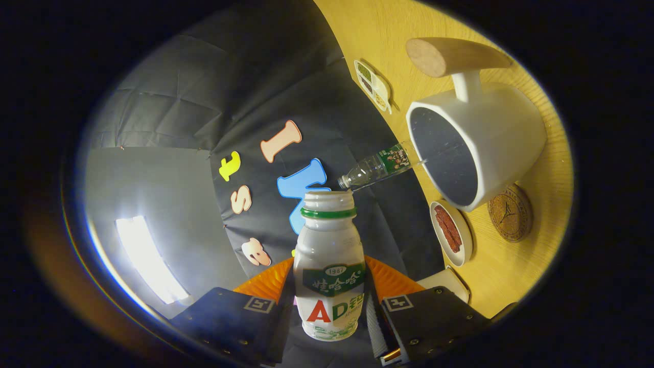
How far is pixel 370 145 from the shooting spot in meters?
0.708

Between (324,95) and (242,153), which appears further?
(242,153)

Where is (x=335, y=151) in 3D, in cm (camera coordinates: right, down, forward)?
(2.2, -21.3, 76.9)

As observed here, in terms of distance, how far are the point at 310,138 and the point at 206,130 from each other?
0.823 metres

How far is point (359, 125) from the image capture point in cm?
72.5

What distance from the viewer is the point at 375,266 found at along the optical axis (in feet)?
0.366

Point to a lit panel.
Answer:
(148, 260)

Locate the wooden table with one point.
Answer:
(511, 271)

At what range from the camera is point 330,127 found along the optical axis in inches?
30.60

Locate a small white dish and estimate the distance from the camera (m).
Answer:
(450,232), 0.265 m

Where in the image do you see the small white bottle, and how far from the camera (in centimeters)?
(330,255), 9.4 centimeters

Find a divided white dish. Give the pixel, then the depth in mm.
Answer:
(373, 84), 337 mm

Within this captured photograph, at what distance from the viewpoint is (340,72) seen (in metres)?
0.743

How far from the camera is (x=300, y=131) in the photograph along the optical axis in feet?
2.754

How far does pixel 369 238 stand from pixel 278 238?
0.509 meters

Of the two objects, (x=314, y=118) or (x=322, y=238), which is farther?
(x=314, y=118)

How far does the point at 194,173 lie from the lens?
1.006 meters

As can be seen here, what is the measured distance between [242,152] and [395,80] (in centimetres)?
104.4

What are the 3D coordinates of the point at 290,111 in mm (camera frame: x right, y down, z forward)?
(-238, -526, 857)

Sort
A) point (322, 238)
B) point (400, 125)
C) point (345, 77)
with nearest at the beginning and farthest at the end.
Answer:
point (322, 238) < point (400, 125) < point (345, 77)

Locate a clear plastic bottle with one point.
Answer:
[375, 166]

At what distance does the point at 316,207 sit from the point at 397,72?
0.312 metres

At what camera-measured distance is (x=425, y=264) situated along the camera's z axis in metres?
0.564
